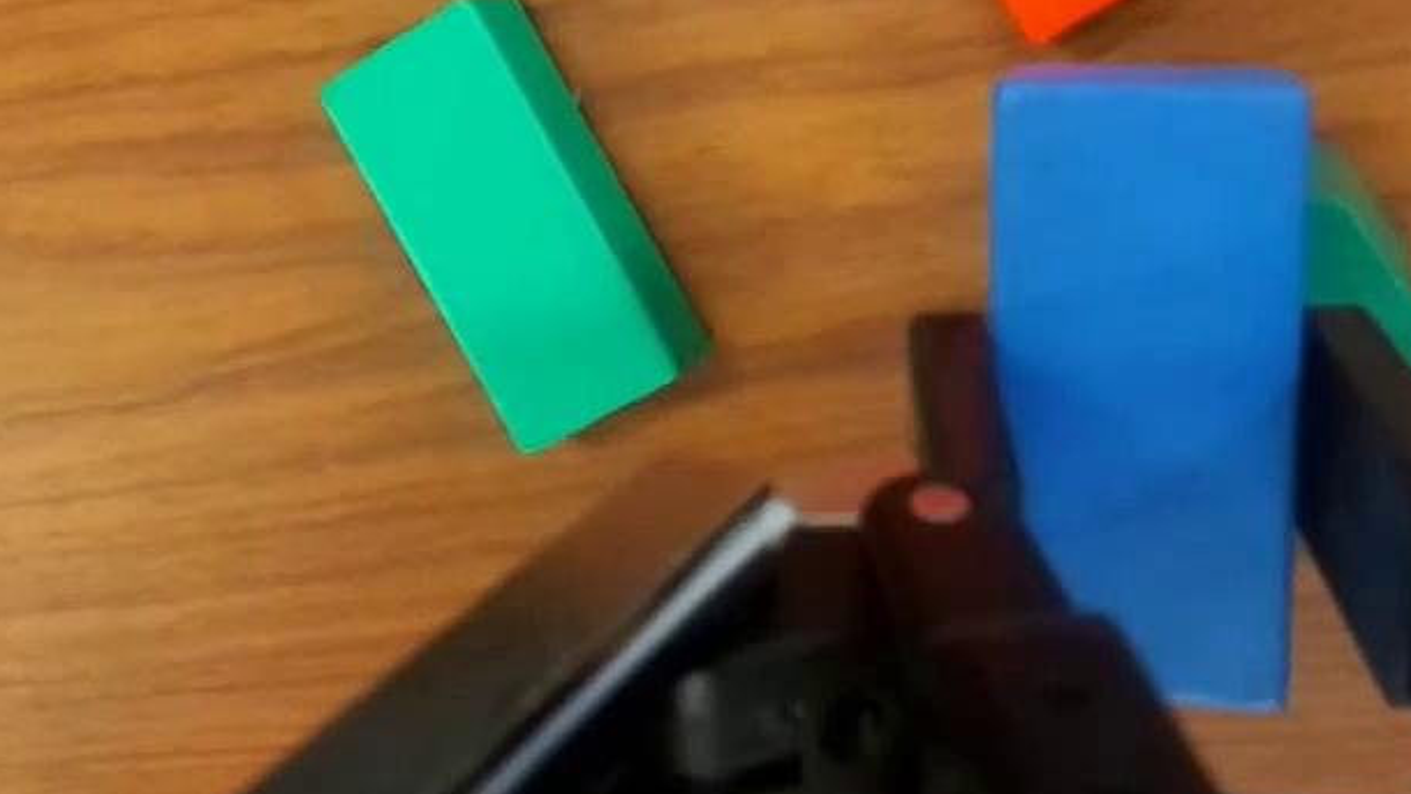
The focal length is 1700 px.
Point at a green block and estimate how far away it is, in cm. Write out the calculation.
Position in the image: (461, 123)
Edge pixels: (408, 30), (620, 408)
Apparent span = sqrt((620 - 408)^2 + (408 - 30)^2) = 433 px
Real span: about 6.0 cm
Depth = focal length * real span / apparent span = 1700 * 6.0 / 433 = 23.6 cm
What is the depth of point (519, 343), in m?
0.24
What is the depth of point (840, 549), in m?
0.13
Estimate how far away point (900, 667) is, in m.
0.11
